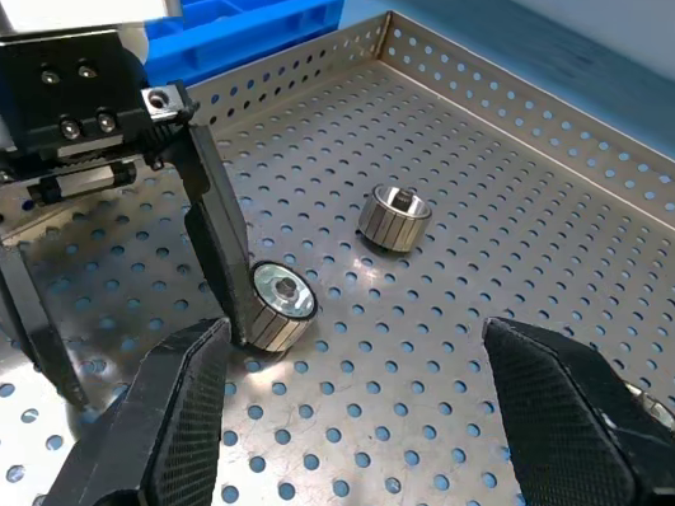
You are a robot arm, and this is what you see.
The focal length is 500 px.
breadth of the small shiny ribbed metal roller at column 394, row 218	3.3 cm
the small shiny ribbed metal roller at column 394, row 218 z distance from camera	25.3 cm
